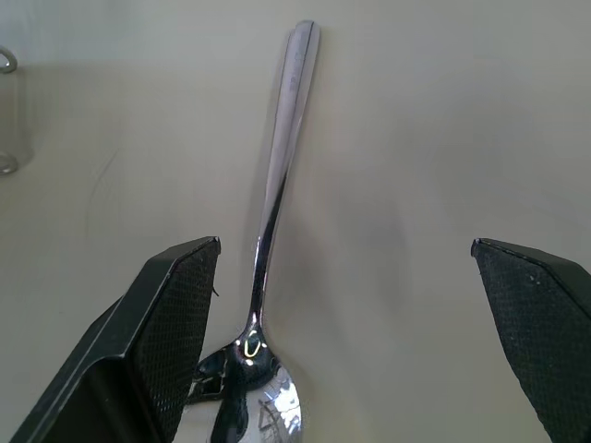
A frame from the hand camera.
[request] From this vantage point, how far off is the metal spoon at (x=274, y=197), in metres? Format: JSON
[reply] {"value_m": 0.131}
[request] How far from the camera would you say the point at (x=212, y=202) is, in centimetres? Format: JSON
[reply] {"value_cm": 13.2}
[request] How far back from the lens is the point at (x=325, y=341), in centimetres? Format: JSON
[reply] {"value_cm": 11.5}
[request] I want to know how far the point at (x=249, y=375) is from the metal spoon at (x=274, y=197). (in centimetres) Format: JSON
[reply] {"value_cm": 5.9}
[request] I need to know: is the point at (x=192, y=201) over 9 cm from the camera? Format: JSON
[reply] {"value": true}
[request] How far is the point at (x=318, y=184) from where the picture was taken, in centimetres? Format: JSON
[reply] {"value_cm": 13.1}
